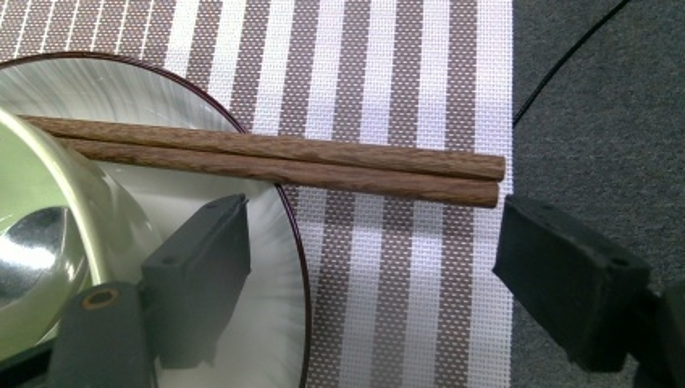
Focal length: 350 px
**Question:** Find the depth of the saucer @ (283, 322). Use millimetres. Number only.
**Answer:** 113

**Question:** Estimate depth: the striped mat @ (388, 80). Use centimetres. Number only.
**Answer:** 14.6

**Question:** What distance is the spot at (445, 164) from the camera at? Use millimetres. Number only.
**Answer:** 102

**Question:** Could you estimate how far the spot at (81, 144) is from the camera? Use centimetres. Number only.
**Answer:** 11.8

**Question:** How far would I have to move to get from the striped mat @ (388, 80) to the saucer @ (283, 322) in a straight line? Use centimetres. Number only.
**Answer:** 10.2

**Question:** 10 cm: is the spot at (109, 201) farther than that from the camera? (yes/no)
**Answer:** No.

